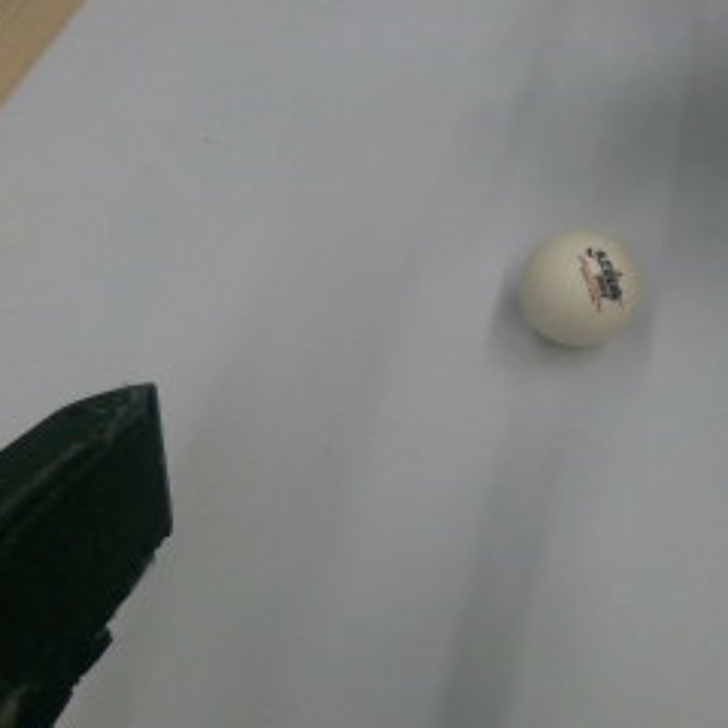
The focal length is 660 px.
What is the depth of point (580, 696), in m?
0.18
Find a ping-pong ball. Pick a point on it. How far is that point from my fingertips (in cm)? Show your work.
Where the fingertips would meet: at (490, 401), depth ≈ 11.2 cm
Ping-pong ball: at (580, 289), depth ≈ 20.6 cm
Forward = object depth - fingertip depth = 20.6 - 11.2 = 9.4 cm
Right of the fingertips ≈ 3.7 cm
Down from the fingertips ≈ -3.0 cm
Distance = √(forward² + right² + down²) = √(9.4² + 3.7² + (-3.0)²) = 10.5 cm
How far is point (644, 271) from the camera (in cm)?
25.1
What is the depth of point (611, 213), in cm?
26.6
